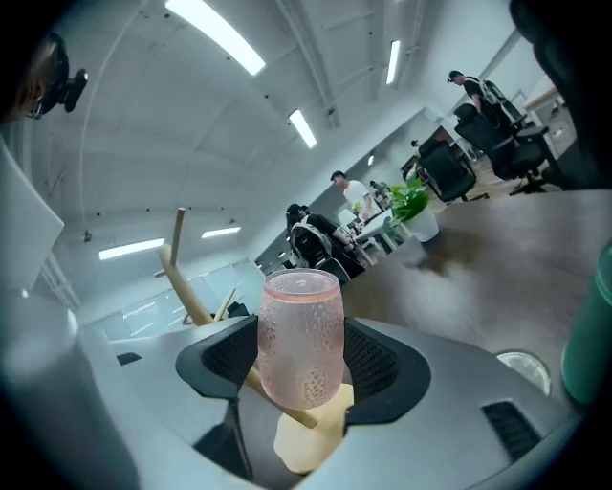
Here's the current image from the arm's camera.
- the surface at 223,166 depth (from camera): 9 feet
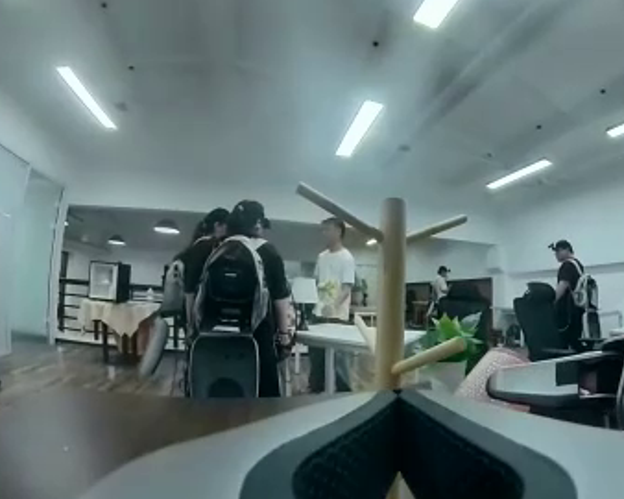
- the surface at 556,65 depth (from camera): 6 feet
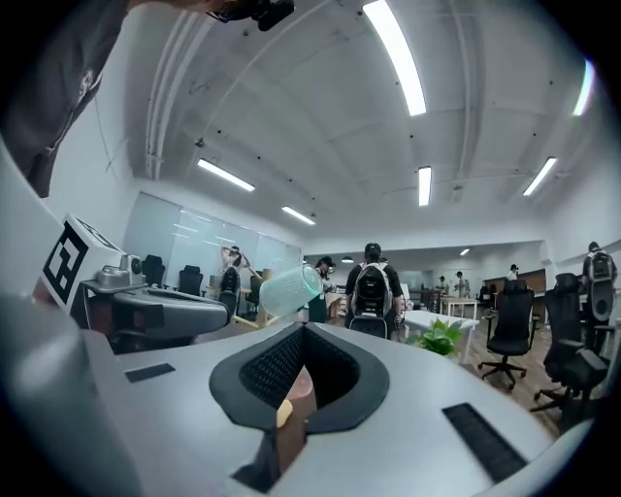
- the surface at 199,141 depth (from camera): 5 feet
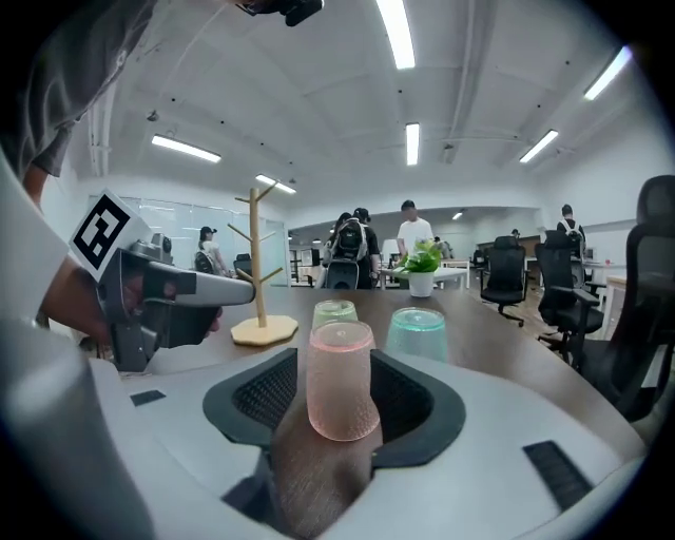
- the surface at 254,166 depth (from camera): 11 feet
